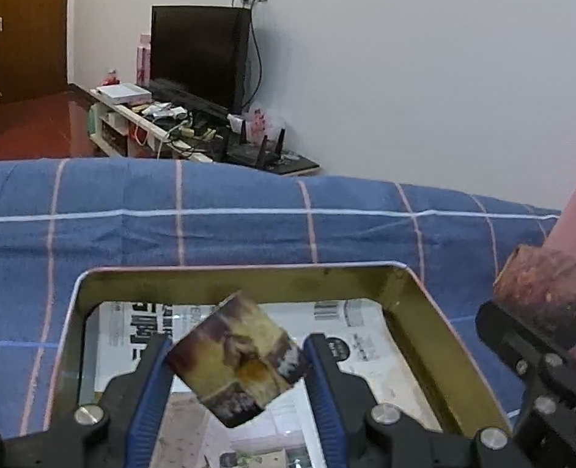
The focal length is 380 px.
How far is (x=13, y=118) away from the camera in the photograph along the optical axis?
8.896 feet

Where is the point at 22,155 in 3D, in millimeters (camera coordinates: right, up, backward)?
(-1828, 580, -2097)

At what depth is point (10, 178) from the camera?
0.724ft

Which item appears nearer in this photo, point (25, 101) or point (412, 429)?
point (412, 429)

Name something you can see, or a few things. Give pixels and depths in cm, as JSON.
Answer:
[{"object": "blue checked cloth", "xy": [187, 229], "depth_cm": 24.1}, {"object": "tin", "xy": [422, 321], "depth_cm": 21.5}]

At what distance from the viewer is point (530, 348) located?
111 mm

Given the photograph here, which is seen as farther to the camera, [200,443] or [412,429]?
[200,443]

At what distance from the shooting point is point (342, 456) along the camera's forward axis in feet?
0.23

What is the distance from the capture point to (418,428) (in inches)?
2.81

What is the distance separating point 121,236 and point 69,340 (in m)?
0.09

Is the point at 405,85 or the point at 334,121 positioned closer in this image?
the point at 405,85

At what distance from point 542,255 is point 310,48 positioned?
134.3 centimetres

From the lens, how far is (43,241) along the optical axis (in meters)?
0.21

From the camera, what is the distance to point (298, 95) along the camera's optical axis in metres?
1.39

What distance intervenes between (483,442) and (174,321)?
18.4cm

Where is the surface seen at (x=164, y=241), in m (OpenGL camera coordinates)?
(-0.080, -0.005, -0.235)

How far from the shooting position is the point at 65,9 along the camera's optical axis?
301.8 cm

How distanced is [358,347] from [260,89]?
4.804 ft
